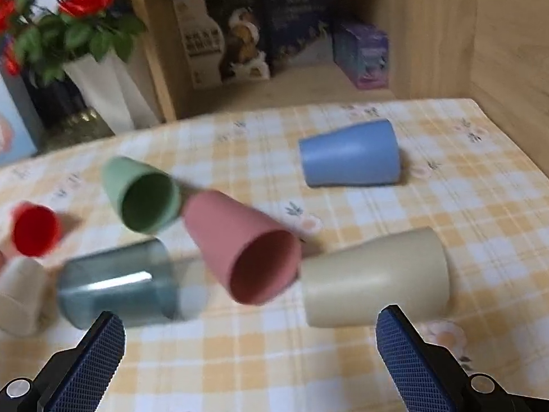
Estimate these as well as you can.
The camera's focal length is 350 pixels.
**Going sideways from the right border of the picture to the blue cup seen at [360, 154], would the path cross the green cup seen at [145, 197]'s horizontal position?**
no

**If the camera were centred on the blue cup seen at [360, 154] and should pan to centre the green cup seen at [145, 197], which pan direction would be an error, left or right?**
right

